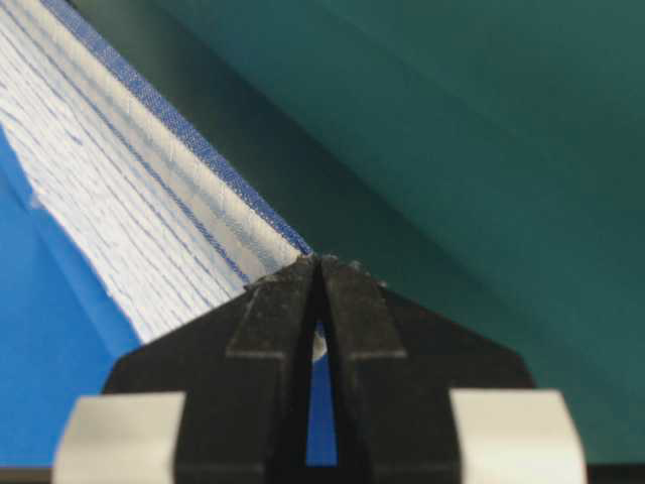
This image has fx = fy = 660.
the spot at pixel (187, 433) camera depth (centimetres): 8
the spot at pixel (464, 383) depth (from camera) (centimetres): 8
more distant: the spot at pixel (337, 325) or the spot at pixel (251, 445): spot at pixel (337, 325)
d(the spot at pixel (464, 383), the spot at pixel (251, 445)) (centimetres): 3
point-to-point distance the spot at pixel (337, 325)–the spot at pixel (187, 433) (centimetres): 4
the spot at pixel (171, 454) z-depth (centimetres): 8
